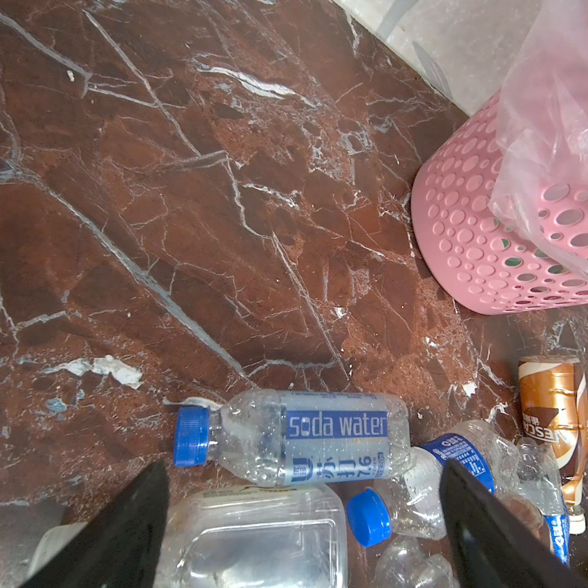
**Question:** How much length does the blue-labelled bottle at (283,437) have, in meters?
**Answer:** 0.157 metres

**Question:** In this picture, how far from the camera is the orange-brown bottle at (554,401), in meters?
**Answer:** 0.338 metres

**Question:** distance from camera to the blue-labelled bottle at (283,437), in meters?
**Answer:** 0.205 metres

**Question:** Determine the distance from the blue-labelled bottle at (283,437) to the dark blue label at (309,423). [meters]
**Answer:** 0.019 metres

